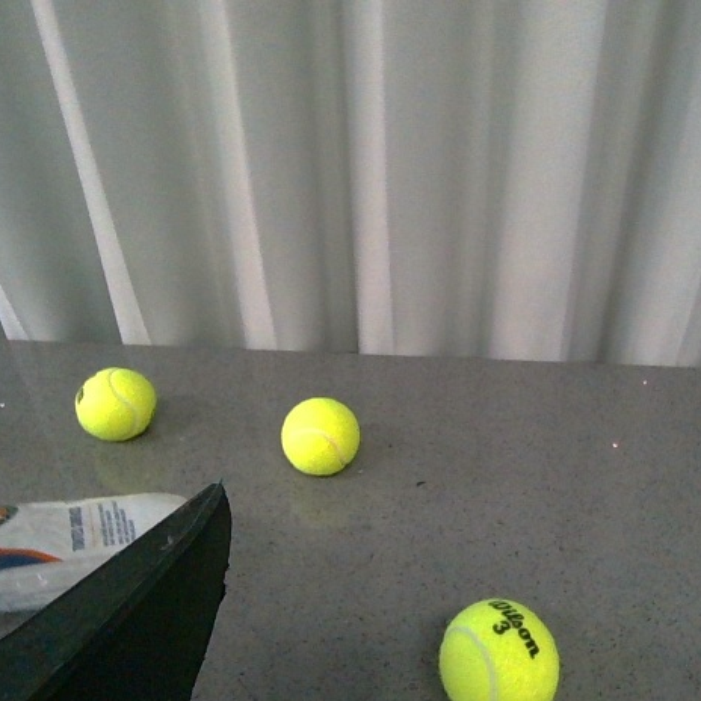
how far do my fingers have to go to hit the ball, each way
Give it in meters. Number only. Positive means right and down and forward.

[0.03, 0.22, 0.12]

